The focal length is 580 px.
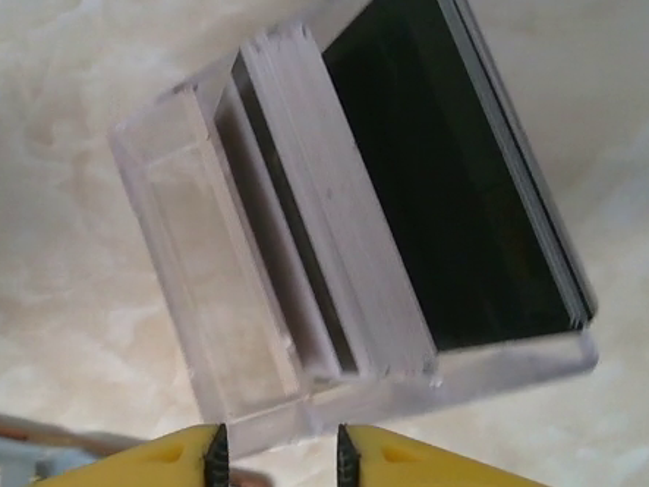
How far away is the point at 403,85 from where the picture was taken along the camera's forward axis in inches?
5.12

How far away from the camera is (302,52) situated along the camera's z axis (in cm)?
13.4

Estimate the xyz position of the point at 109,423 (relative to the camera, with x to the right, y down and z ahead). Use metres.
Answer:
(-0.083, 0.069, 0.217)

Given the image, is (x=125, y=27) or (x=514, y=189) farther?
(x=125, y=27)

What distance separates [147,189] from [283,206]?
0.091 meters

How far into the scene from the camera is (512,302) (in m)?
0.126

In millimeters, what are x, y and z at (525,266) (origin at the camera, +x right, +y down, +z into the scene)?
(41, 5, 122)

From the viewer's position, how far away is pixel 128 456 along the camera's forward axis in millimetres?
76

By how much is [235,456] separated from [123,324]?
0.212ft

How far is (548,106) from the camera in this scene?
0.187m

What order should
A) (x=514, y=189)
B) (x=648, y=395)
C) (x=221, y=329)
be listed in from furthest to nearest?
1. (x=221, y=329)
2. (x=648, y=395)
3. (x=514, y=189)

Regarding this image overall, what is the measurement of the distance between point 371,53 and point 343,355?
7.2cm

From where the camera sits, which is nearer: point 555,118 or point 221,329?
point 555,118

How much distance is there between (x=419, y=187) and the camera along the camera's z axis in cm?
13.3

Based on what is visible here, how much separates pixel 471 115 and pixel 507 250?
0.029 meters

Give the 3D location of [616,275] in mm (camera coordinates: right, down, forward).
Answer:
(89, 10, 183)

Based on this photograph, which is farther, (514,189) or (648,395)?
(648,395)

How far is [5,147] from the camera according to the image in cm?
22.8

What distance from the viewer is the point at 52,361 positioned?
0.730ft

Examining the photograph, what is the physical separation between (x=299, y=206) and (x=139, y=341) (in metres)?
0.111

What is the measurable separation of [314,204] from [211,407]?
10.8cm

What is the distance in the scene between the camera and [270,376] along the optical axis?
0.204 meters

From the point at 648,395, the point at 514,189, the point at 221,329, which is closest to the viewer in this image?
the point at 514,189
